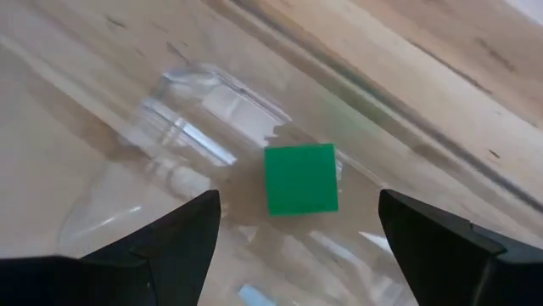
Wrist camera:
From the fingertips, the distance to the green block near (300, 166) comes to 1 inch.
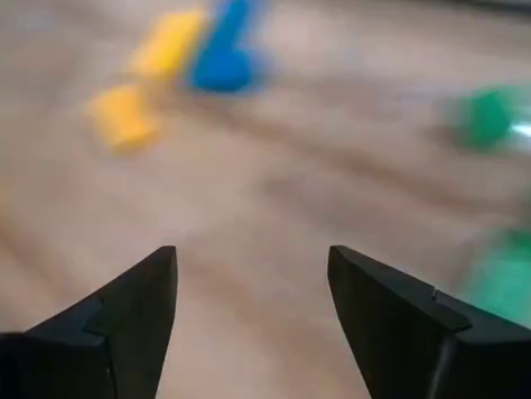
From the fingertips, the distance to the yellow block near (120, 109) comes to 11 inches.
